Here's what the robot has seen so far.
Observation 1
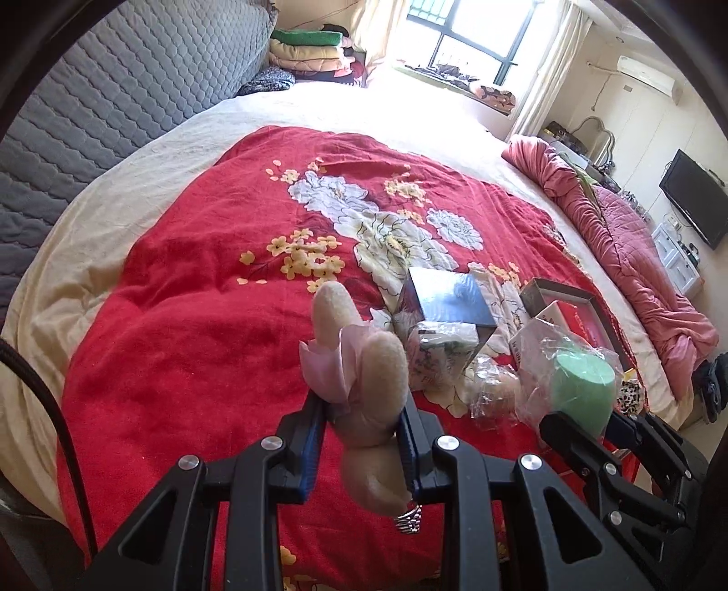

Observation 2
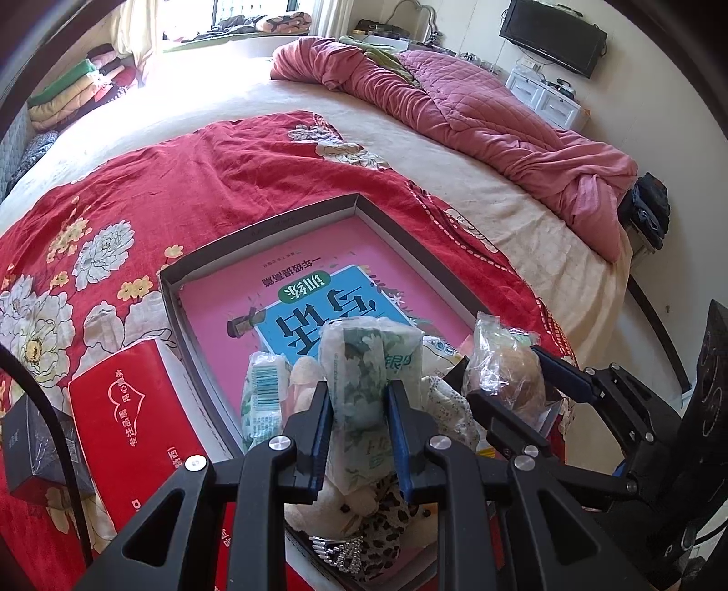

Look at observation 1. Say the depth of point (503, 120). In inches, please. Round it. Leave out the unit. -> 86
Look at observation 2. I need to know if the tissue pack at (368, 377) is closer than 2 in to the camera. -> no
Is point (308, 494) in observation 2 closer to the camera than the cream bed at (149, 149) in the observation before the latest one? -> yes
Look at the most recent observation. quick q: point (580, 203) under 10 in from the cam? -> no
